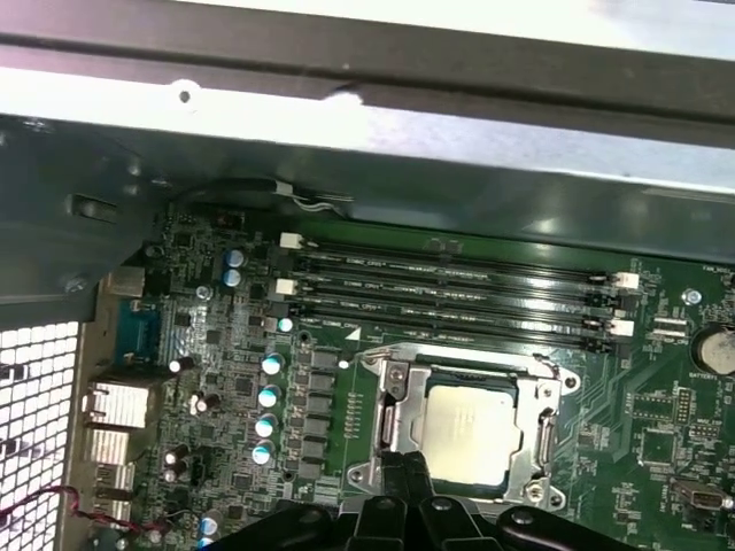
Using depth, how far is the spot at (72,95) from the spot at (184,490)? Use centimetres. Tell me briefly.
Best guess: 19.8 centimetres.

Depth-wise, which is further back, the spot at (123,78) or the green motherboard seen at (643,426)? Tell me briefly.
It would be the green motherboard seen at (643,426).

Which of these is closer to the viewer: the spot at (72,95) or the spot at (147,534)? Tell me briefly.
The nearer one is the spot at (72,95).

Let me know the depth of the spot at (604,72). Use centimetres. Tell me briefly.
I'd say 6.2 centimetres.

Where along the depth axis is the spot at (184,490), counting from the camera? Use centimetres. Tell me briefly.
21.2 centimetres or so.

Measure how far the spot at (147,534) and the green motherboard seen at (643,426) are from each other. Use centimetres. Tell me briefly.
Approximately 23.6 centimetres.

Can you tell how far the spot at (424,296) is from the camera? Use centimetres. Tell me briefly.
Around 21.1 centimetres.

